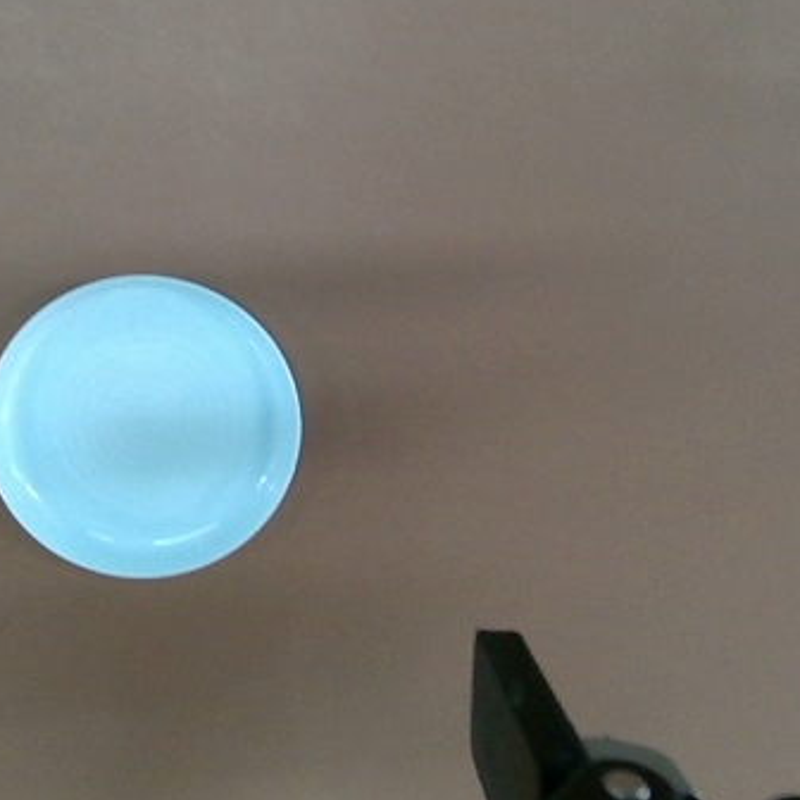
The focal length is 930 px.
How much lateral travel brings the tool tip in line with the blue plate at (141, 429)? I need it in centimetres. Something like 6.5 centimetres to the left.
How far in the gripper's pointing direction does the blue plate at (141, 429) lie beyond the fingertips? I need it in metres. That'd be 0.390 metres.
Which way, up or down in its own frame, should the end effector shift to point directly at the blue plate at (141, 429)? Shift down.
